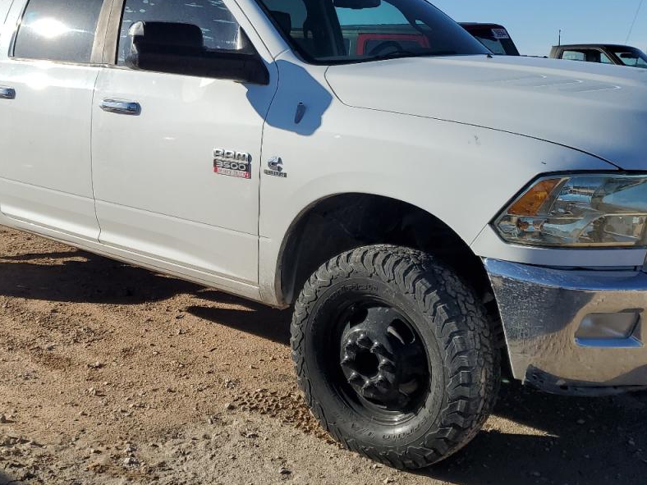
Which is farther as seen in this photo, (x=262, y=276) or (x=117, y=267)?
(x=117, y=267)

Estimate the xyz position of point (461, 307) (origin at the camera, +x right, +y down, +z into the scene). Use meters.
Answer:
(0.49, 0.23, 3.09)

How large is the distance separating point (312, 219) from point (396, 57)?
920 millimetres

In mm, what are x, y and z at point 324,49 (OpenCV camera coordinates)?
(5, -904, 4029)

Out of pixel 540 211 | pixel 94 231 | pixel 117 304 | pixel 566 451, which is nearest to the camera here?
pixel 540 211

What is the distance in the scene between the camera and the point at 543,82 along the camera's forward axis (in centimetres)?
338

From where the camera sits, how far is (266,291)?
385 cm

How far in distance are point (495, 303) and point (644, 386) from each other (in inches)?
23.7

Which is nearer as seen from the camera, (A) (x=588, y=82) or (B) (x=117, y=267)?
(A) (x=588, y=82)

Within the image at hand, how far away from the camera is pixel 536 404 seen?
412 centimetres

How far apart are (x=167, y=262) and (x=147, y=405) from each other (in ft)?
2.38

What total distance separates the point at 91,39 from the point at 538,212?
272 cm

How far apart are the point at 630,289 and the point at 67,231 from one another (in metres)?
3.08

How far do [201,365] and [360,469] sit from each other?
1330 millimetres

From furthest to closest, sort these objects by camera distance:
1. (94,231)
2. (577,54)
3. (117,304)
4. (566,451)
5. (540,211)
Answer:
(577,54), (117,304), (94,231), (566,451), (540,211)

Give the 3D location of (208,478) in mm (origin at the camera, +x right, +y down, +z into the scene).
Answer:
(-436, 888, 3257)

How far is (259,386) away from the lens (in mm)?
4170

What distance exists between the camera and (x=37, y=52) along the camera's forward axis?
15.8ft

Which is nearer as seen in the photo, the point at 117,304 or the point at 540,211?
the point at 540,211

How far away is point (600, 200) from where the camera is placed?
291 centimetres

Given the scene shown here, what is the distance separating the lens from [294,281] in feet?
12.7

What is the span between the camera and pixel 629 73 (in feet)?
12.0

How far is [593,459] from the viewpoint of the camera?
141 inches
